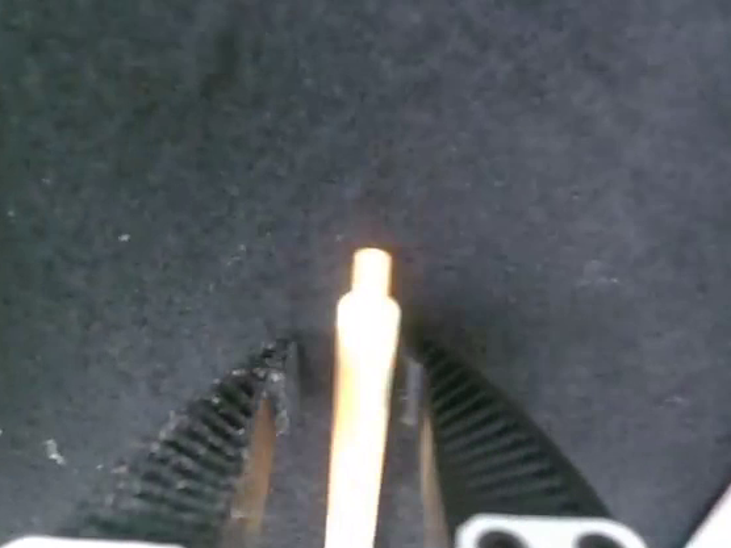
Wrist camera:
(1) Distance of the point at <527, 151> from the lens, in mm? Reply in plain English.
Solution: 98 mm from the camera.
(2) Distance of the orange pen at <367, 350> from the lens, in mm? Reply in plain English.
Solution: 114 mm from the camera.
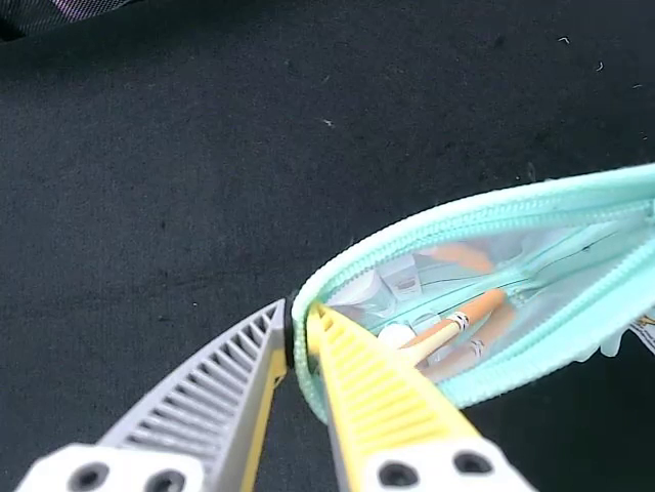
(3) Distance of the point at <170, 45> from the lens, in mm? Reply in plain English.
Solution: 349 mm from the camera.
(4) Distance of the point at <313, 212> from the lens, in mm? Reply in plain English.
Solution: 312 mm from the camera.
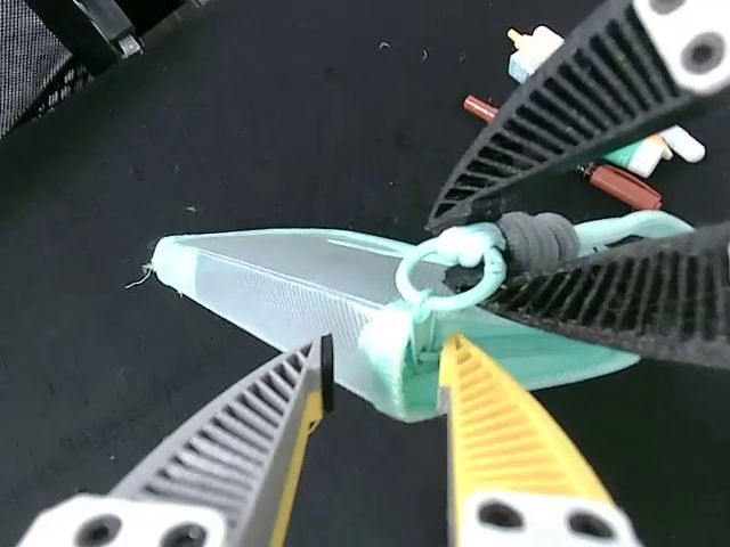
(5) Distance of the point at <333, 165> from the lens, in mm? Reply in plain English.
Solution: 365 mm from the camera.
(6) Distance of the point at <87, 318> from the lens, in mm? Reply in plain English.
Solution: 363 mm from the camera.
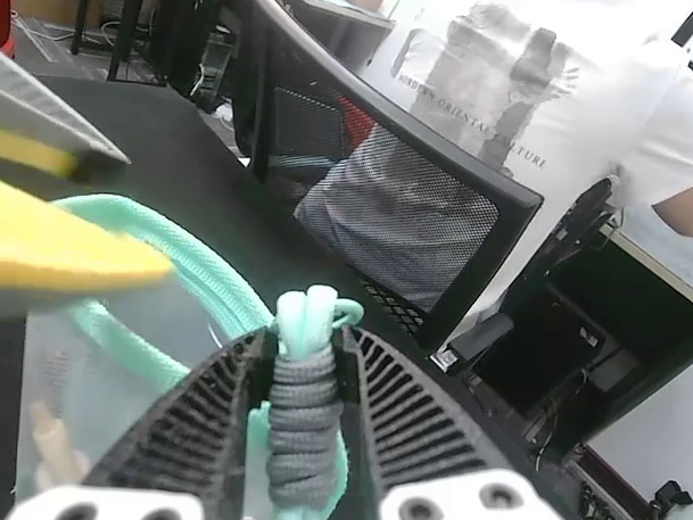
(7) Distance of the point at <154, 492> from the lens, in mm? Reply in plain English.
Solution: 72 mm from the camera.
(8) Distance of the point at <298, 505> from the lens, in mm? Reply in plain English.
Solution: 113 mm from the camera.
